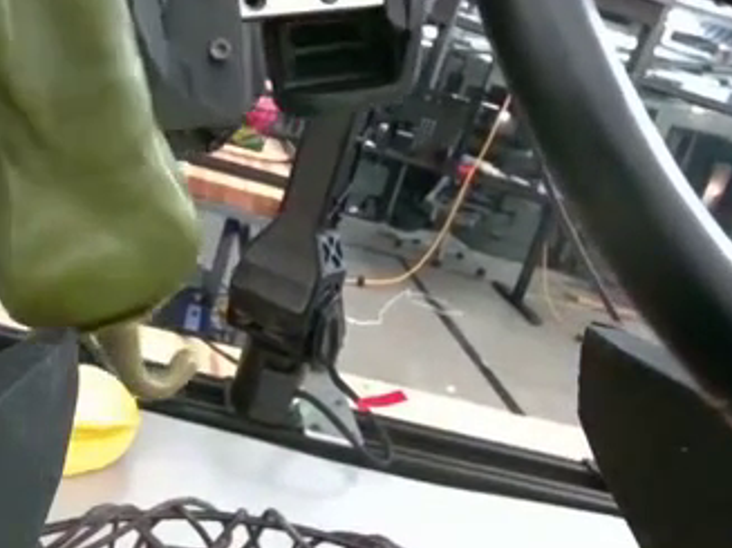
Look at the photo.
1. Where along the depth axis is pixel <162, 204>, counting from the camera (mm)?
104 mm or so.
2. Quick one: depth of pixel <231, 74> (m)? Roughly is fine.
Maybe 0.17 m.
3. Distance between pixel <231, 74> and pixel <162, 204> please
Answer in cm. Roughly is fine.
About 7 cm, straight-line.
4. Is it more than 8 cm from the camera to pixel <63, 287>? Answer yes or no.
Yes.
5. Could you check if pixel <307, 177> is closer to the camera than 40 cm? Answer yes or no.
No.
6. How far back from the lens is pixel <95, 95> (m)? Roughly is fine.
0.10 m, roughly.
